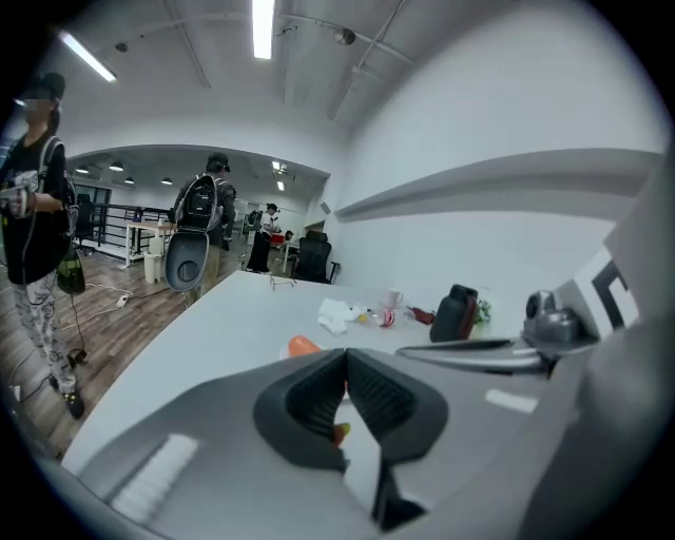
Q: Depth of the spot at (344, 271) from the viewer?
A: approx. 2.009 meters
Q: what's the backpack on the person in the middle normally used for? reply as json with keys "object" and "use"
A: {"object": "backpack", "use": "carrying things on your back"}
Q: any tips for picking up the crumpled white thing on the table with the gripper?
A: pinch a raised fold lightly and lift slowly, since it looks thin and could tear.
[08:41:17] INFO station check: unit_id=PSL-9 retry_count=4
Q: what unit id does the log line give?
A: it's PSL-9
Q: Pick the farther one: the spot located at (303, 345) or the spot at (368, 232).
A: the spot at (368, 232)
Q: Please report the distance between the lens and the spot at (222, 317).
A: approx. 0.360 meters
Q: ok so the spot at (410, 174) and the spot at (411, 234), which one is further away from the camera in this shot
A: the spot at (411, 234)
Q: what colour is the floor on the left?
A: the floor is a brown wood colour.
